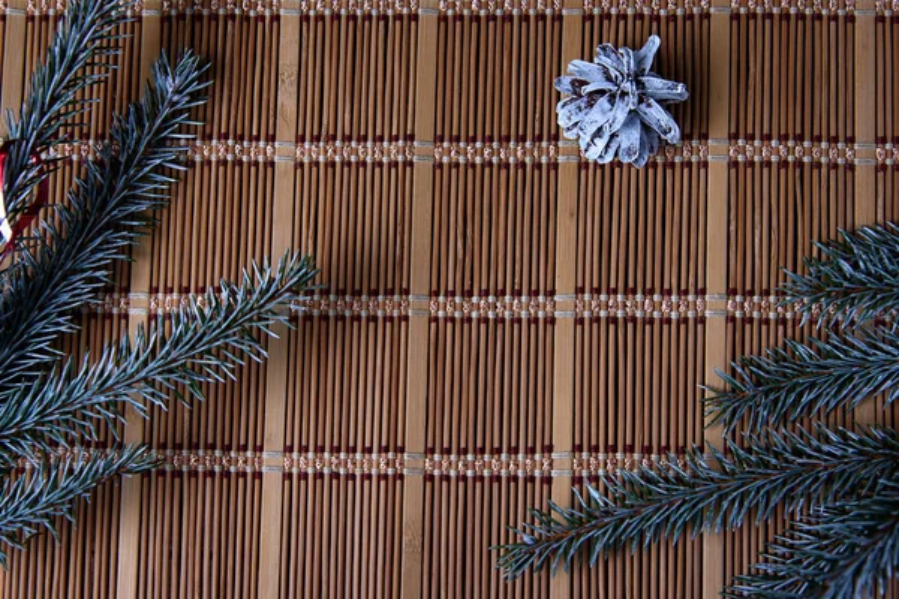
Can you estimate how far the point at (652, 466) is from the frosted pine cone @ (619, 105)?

~13.8 cm

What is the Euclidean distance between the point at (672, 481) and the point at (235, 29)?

~24.5 cm

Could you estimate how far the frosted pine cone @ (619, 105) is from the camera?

~50.0 cm

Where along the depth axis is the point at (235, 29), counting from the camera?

~53.1 cm

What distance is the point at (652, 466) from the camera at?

~51.4 cm

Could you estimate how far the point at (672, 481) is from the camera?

~50.2 cm

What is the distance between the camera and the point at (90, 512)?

~51.6 cm

